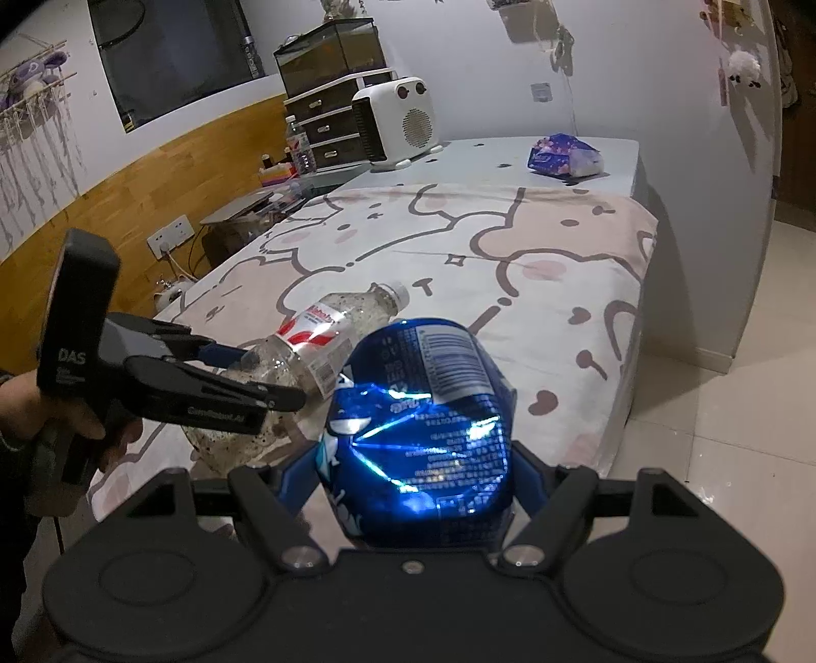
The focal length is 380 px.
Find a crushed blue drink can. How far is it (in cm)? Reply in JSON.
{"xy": [414, 468], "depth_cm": 11.3}
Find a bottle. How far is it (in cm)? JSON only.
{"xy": [296, 136], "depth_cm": 106.8}
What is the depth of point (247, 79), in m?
1.162
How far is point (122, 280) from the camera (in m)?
0.961
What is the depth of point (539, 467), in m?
0.104
